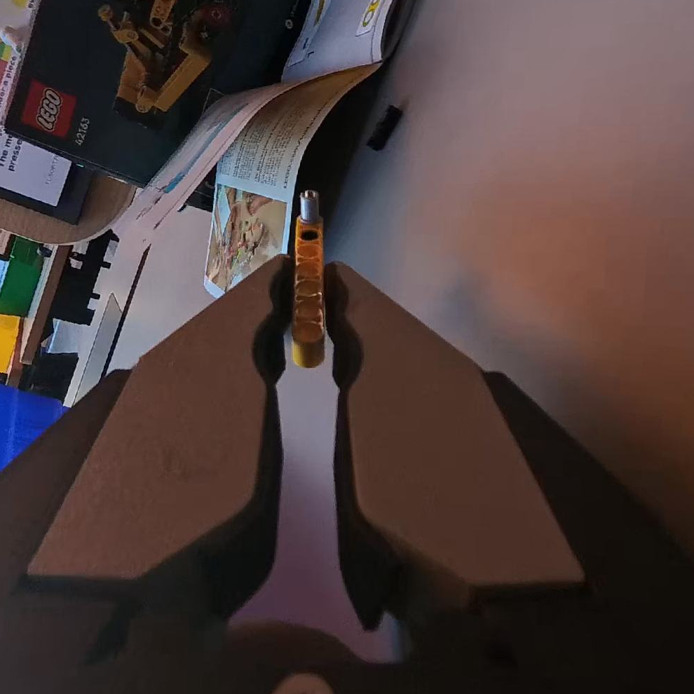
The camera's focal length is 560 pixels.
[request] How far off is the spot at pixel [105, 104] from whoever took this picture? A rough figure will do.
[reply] Estimated at 0.26m.
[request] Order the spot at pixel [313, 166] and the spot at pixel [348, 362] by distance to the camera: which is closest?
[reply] That would be the spot at pixel [348, 362].
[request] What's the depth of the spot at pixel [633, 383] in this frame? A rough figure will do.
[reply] About 0.11m.
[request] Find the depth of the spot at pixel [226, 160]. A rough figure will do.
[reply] Around 0.27m.
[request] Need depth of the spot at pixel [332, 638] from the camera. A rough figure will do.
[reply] Its depth is about 0.16m.
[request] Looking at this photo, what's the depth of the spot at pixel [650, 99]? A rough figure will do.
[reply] Around 0.12m.
